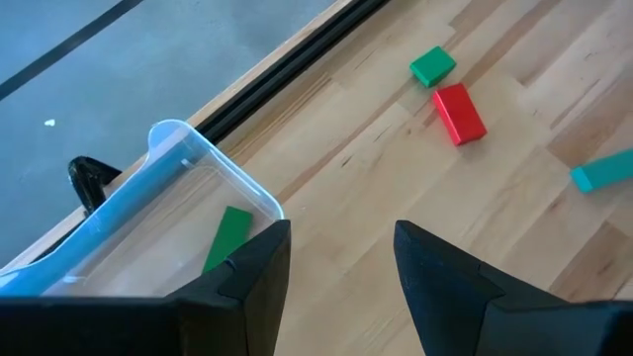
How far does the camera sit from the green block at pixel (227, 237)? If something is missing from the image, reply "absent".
294 millimeters
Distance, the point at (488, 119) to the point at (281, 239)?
320 millimeters
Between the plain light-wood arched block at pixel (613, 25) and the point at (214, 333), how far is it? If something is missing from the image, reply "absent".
absent
